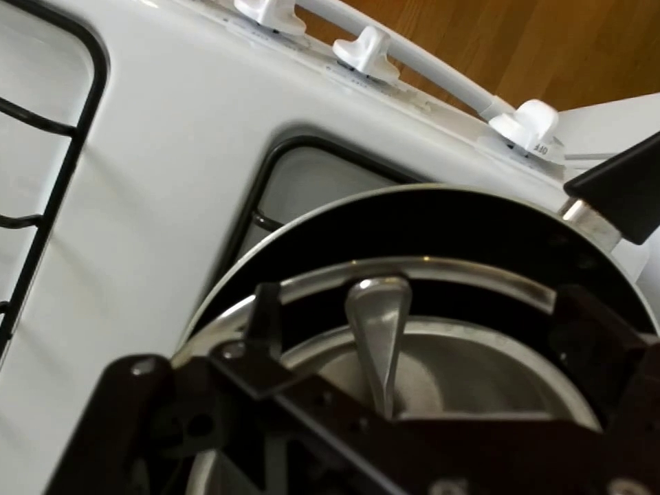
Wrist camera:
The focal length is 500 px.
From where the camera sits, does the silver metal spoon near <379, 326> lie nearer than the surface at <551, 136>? Yes.
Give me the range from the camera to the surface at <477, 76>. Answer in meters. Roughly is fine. Somewhere near 1.24 meters.
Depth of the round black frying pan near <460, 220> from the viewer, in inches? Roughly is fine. I'd say 10 inches.
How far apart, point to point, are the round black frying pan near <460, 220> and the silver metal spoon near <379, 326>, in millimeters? About 91 millimeters, straight-line.
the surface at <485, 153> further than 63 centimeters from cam No.
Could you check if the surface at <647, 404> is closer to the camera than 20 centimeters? Yes.
